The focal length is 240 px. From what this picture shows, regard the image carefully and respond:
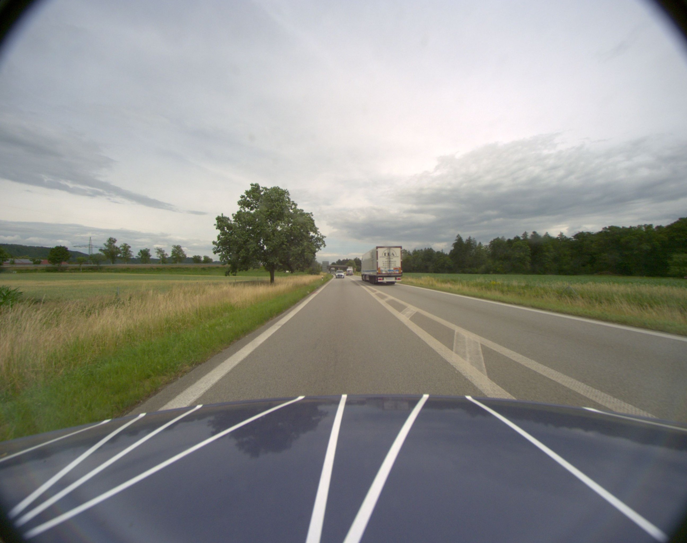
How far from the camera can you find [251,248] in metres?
23.7

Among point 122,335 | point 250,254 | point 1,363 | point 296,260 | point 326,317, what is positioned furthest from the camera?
point 296,260

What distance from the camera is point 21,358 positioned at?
428 centimetres

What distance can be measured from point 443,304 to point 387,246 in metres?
11.7

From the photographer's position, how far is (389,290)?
770 inches

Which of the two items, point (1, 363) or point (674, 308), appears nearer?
point (1, 363)

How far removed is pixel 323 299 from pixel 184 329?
7.73 metres

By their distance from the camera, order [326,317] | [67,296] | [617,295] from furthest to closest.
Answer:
[67,296] > [617,295] > [326,317]

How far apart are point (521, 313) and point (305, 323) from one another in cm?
776

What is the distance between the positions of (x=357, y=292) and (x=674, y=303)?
50.5 ft

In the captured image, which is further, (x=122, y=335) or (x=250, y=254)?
(x=250, y=254)

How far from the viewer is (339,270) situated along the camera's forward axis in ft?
188

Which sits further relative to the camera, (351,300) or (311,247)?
(311,247)

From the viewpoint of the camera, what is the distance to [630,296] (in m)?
12.0

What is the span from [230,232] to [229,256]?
2566 mm

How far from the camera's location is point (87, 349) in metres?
4.78

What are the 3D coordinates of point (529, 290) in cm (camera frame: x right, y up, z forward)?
(1522, -135, 1990)

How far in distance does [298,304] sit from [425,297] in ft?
24.2

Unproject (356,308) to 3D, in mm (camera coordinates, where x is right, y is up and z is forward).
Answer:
(524, -1475, 10462)

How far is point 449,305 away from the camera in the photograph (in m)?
10.9

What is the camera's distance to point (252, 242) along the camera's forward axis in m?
23.9

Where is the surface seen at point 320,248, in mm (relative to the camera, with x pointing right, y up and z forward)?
(-2990, 3151, 29980)

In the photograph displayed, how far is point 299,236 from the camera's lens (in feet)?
85.4
